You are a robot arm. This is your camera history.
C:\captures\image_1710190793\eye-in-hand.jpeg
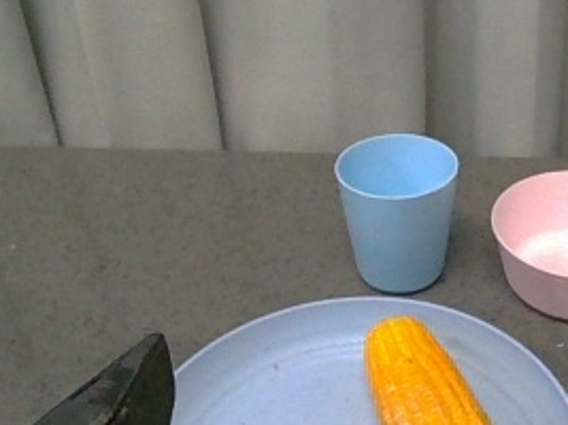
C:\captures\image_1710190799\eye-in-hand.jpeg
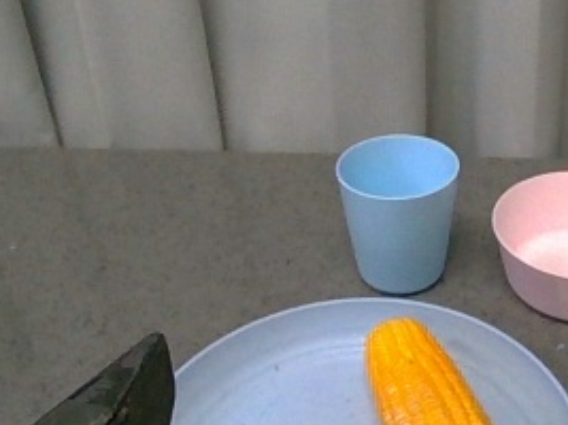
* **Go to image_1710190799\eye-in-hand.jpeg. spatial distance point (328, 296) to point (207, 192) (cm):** 16.6
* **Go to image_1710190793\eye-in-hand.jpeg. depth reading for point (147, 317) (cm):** 56.0
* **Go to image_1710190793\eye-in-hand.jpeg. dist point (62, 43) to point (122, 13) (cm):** 7.7
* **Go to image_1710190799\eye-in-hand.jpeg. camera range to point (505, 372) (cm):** 45.0
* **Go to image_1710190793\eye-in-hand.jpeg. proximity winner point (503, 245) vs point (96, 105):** point (503, 245)
